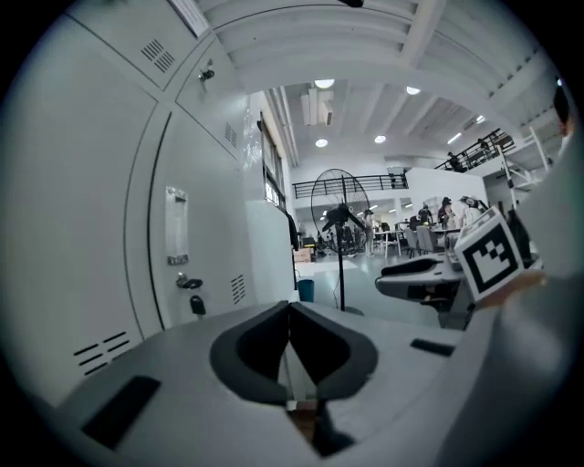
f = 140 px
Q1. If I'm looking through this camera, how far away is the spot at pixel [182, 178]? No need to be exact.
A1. roughly 19 centimetres

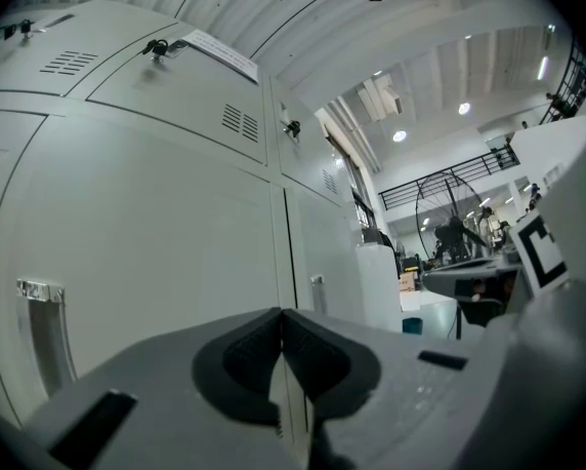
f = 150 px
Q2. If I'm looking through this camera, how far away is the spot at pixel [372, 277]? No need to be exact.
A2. roughly 44 centimetres

